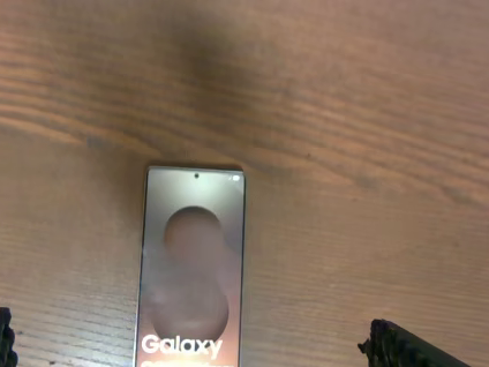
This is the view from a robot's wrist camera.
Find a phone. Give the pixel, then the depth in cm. (192,277), 28cm
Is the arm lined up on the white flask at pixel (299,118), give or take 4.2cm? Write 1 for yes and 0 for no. Not in this picture
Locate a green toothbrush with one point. Can't see any green toothbrush
